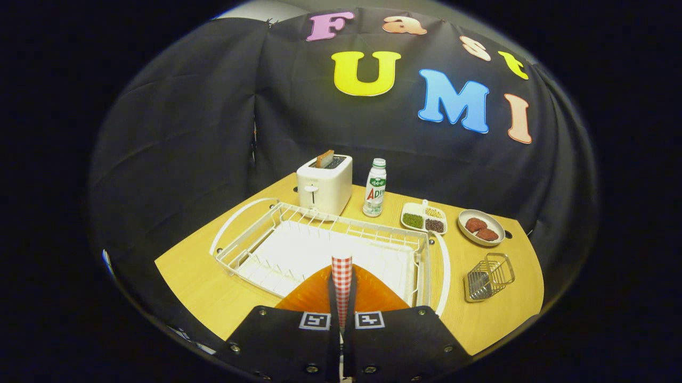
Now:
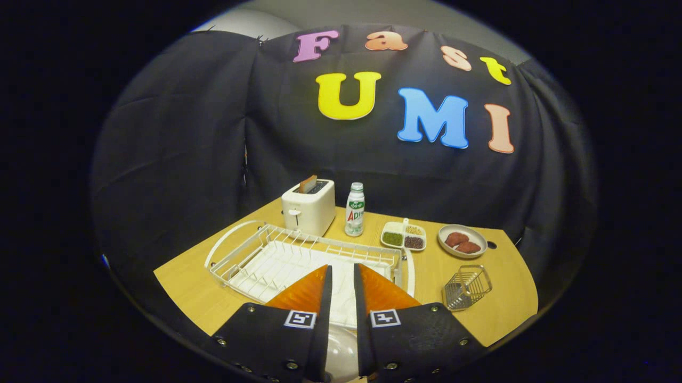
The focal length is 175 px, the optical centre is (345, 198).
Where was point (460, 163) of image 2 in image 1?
[479, 147]
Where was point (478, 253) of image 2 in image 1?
[496, 241]
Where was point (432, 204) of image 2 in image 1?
[450, 187]
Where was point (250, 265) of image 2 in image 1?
[261, 250]
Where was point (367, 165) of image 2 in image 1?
[385, 143]
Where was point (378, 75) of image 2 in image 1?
[398, 55]
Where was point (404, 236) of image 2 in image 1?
[424, 218]
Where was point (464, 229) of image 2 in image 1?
[482, 215]
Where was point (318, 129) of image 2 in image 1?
[334, 105]
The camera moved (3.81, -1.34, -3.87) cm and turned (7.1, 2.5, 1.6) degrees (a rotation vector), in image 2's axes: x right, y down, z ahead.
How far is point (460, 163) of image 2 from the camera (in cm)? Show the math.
Match in image 1: (479, 147)
Lens distortion: too large to triangulate
Depth ≈ 68.9 cm
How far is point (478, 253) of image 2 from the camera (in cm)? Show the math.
Match in image 1: (496, 241)
Lens distortion: too large to triangulate
Depth ≈ 42.0 cm
